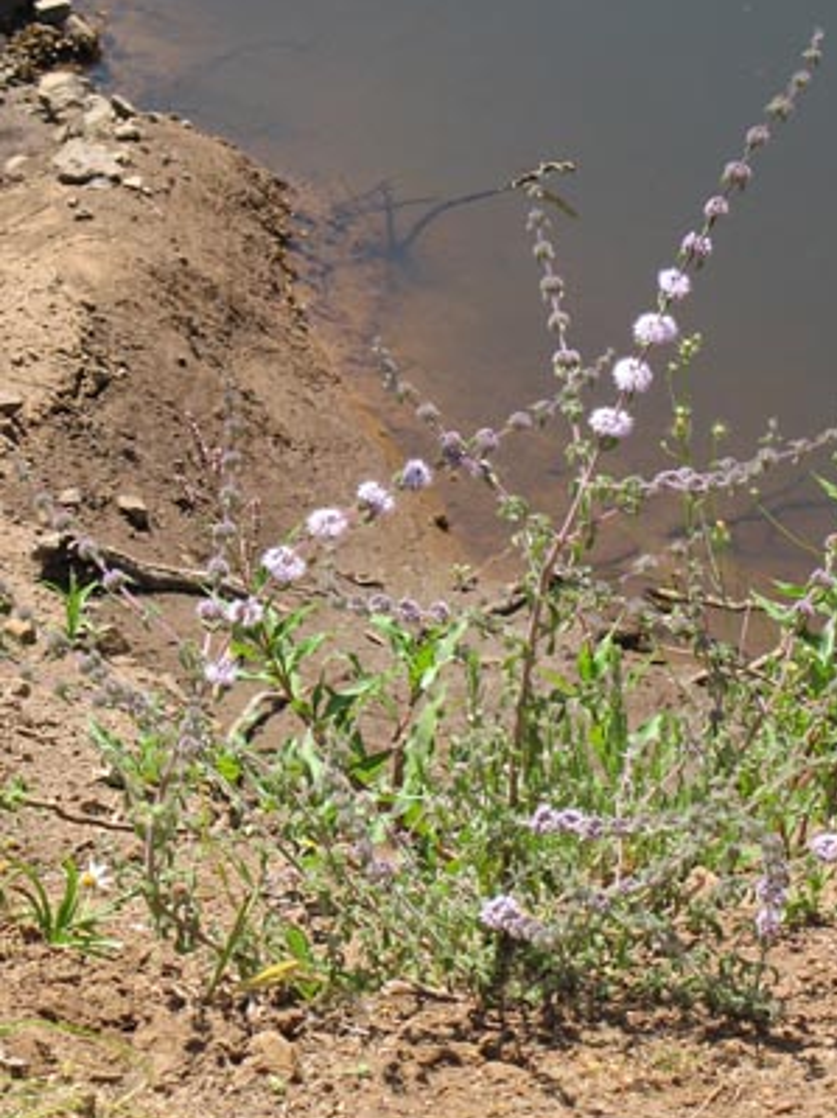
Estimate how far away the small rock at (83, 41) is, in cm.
873.4
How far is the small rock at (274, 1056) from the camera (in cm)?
330.9
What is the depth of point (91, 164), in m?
7.35
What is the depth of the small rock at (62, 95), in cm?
787.1
